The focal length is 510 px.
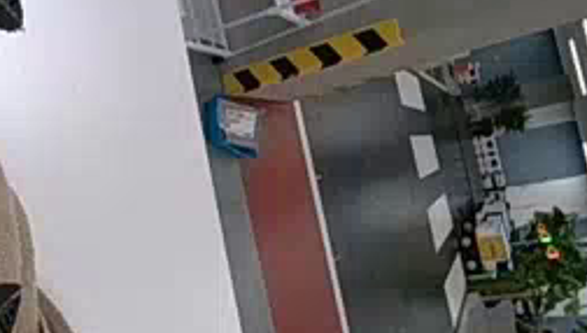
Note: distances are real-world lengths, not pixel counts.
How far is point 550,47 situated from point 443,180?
18.794 ft

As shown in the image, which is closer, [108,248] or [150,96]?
[108,248]

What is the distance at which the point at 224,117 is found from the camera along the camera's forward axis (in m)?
2.082

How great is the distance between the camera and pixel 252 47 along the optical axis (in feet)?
7.188

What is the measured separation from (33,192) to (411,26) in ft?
6.056

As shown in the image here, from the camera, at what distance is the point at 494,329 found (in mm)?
8560

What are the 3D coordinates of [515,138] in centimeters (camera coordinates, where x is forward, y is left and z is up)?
(1248.9, -508.2, 65.7)

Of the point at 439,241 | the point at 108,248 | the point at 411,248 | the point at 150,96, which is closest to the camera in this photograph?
the point at 108,248

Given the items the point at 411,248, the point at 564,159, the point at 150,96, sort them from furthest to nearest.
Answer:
1. the point at 564,159
2. the point at 411,248
3. the point at 150,96

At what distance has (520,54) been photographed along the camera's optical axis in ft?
40.425

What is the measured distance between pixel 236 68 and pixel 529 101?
11583 millimetres

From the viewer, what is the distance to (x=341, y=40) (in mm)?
2071

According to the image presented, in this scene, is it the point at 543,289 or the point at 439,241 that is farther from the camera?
the point at 543,289

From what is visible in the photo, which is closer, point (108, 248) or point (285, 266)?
point (108, 248)

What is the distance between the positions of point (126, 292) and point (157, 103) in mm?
180

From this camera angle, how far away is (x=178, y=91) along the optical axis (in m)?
0.506

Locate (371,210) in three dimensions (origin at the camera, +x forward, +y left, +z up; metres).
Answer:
(4.252, -0.615, -0.359)

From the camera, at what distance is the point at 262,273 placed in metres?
2.286

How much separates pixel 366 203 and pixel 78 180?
3.867 m

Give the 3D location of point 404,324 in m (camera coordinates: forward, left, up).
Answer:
(4.446, -0.910, -1.336)

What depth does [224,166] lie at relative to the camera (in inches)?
85.44

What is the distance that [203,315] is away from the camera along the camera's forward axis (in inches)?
18.58

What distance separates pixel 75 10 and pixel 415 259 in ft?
17.338
